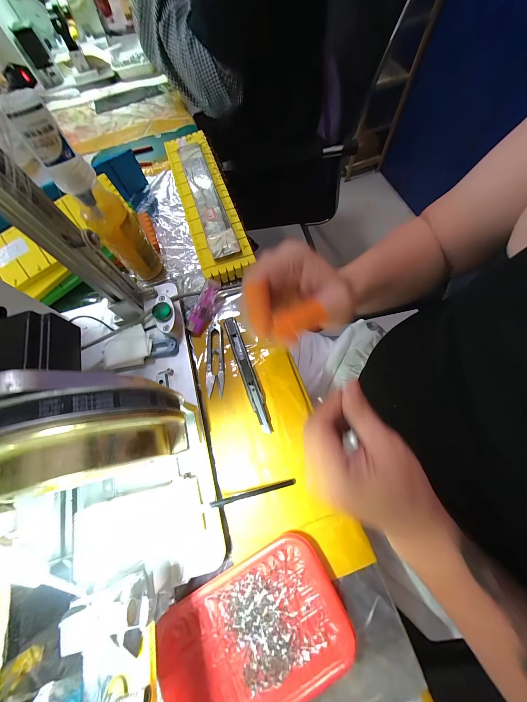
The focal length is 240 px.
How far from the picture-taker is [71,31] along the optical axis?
1.658ft

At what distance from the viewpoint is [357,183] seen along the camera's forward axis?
4.595 ft

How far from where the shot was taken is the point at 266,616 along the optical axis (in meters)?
0.23

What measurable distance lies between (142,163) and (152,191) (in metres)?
0.07

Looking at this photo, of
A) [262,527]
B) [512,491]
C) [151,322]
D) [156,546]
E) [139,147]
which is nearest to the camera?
[512,491]

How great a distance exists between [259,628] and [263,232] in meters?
0.95

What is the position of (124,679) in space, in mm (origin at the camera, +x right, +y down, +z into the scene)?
(-80, 189, 140)

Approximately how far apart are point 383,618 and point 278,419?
204 millimetres

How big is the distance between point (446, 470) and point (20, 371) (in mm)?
334

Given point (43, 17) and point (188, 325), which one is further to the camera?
point (43, 17)

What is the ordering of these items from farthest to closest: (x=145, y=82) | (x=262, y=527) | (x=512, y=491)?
(x=145, y=82) > (x=262, y=527) > (x=512, y=491)

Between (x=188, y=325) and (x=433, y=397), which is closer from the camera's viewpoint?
(x=433, y=397)

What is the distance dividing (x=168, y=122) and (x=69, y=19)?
9.94 inches

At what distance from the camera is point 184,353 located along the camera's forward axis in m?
0.32

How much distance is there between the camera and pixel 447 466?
238 mm

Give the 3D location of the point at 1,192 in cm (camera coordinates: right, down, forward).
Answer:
(-18.8, -11.4, 17.5)

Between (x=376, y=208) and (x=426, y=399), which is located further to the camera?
(x=376, y=208)

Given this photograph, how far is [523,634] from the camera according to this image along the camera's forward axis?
158 millimetres

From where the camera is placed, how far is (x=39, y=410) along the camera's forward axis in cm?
11.3

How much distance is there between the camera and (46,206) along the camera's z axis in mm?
216

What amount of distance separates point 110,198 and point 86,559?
379mm

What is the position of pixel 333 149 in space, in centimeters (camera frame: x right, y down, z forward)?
(18.1, -52.6, 63.5)

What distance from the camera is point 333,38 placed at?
66.7 centimetres
